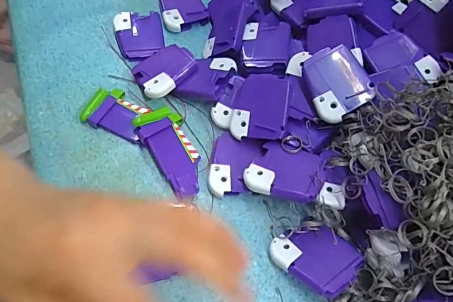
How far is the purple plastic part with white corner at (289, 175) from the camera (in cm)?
30.9
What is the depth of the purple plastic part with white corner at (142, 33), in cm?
40.1
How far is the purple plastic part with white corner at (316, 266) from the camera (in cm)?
28.6
